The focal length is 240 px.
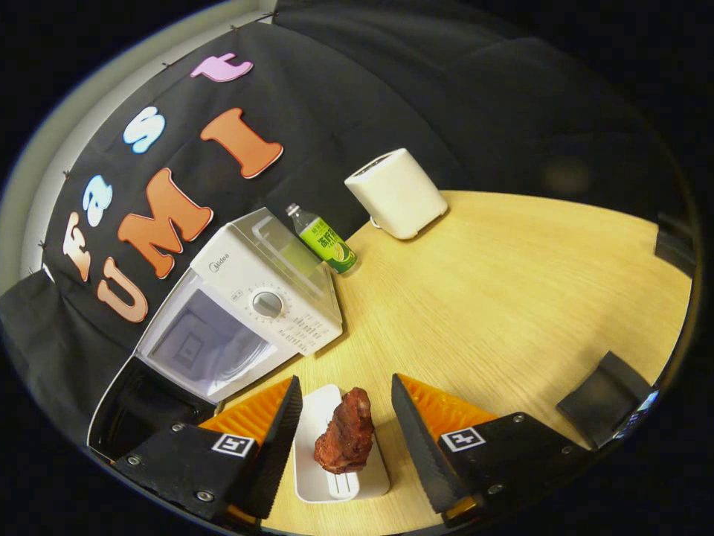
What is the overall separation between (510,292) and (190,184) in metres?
0.883

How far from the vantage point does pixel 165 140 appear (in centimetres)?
51.3

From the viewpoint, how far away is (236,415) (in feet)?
0.262

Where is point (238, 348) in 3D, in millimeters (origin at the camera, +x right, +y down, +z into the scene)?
(-247, 190, 429)

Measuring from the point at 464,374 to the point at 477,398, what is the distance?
0.099 ft

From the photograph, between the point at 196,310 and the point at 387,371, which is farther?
the point at 196,310

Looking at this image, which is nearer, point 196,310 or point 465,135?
point 196,310

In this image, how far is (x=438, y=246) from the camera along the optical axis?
1.232 ft

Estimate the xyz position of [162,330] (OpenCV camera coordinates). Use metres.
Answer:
(-0.355, 0.130, 0.316)

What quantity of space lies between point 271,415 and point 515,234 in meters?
0.326

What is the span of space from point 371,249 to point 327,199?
0.974ft

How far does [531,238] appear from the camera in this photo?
0.756ft

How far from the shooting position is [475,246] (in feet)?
1.004

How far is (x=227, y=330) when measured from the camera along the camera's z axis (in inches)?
16.01

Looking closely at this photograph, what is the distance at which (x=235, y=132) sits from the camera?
23.00 inches

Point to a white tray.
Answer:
(375, 476)

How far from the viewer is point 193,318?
35.6 cm

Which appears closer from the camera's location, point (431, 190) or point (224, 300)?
point (224, 300)
